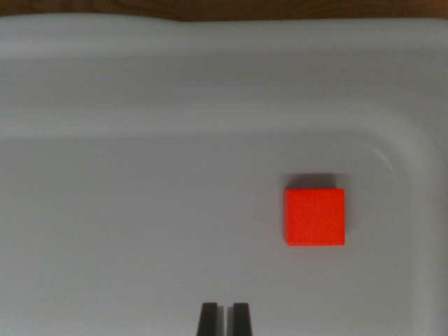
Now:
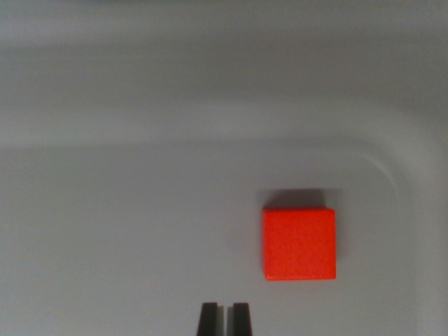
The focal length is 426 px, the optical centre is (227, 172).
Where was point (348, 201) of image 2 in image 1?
[355, 184]
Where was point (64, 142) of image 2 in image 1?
[124, 133]
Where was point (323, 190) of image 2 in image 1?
[334, 174]
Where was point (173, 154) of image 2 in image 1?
[212, 144]
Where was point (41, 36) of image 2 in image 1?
[107, 48]
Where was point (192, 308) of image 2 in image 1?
[226, 269]
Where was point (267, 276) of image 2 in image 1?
[288, 242]
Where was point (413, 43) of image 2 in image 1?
[409, 54]
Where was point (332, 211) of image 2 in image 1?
[342, 190]
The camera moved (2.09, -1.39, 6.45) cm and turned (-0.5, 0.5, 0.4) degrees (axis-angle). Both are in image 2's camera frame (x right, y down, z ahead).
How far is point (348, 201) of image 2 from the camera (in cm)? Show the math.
Match in image 1: (355, 184)
Lens distortion: small
Without the rotation = (355, 184) rotated by (0.5, -0.5, -0.4) degrees = (351, 179)
Parallax in y = 179 − 201 = -22 px
Pixels from centre = 179 − 172 = 7 px
Depth = (focal length × move down − pixels from centre × move ahead) / parallax = (426 × (-1.39) − 7 × 6.45) / (-22) = (-592.14 − 45.15) / (-22) = -637.29 / (-22) = 29.0 cm
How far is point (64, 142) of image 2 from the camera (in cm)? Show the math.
Match in image 1: (124, 133)
Lens distortion: small
Without the rotation = (124, 133) rotated by (0.5, -0.5, -0.4) degrees = (120, 130)
Parallax in x = 120 − 64 = 56 px
Pixels from centre = 120 − 227 = -107 px
Depth = (focal length × move right − pixels from centre × move ahead) / parallax = (426 × 2.09 − (-107) × 6.45) / 56 = (890.34 − (-690.15)) / 56 = 1580.49 / 56 = 28.2 cm
